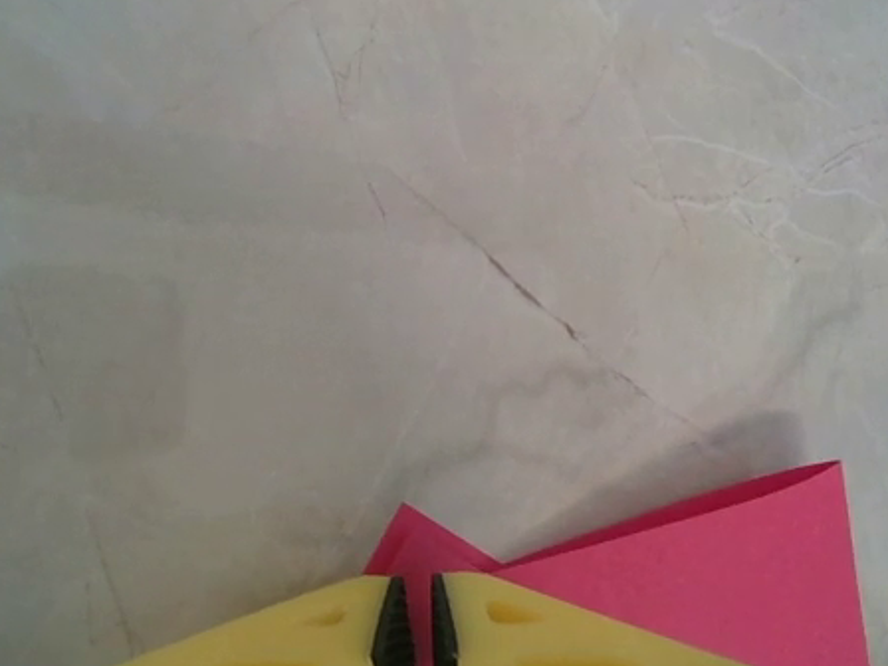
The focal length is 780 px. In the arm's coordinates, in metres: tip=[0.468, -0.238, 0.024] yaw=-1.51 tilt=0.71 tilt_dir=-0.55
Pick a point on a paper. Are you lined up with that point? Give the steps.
Paper: pixel (738, 571)
Going straight down, the gripper lands at: (405, 608)
Offset right in the picture ≈ 0.051 m
Offset up in the picture ≈ 0.000 m
Picture right, in the arm's axes = (cos(yaw), sin(yaw)) = (cos(-1.51), sin(-1.51)) = (0.061, -0.998)
Picture up, in the arm's axes = (-sin(yaw), cos(yaw)) = (0.998, 0.061)
Move = offset right × picture right + offset up × picture up = 0.051 × (0.061, -0.998) + 0.000 × (0.998, 0.061) = (0.003, -0.051) m
New position = tip + move = (0.468, -0.238) + (0.003, -0.051) = (0.471, -0.289) m
Distance to move = √(0.003² + (-0.051)²) = 0.051 m
Lined up (within 0.02 m)? 0.051 ≥ 0.02, so no
